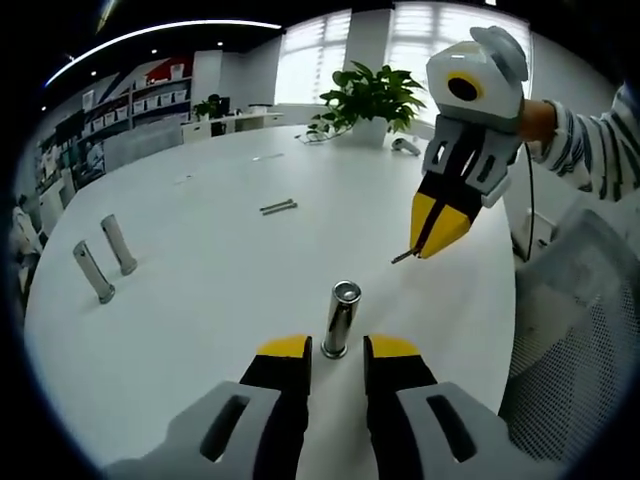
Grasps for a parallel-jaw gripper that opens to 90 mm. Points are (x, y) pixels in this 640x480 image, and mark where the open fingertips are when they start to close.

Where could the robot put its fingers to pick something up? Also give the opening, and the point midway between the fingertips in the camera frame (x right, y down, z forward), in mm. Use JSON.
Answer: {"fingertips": [[304, 321], [371, 326]], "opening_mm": 38, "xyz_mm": [2, 45, 114]}

